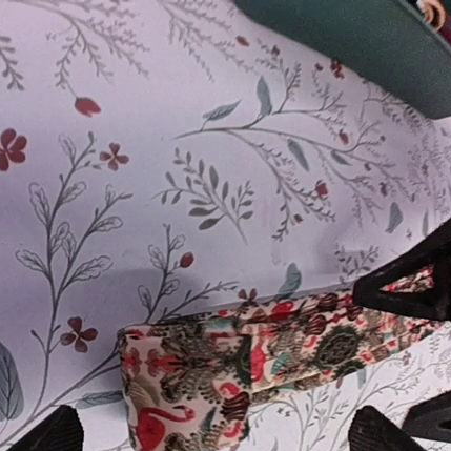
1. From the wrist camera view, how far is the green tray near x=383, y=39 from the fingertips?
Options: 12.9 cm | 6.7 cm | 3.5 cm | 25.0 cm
25.0 cm
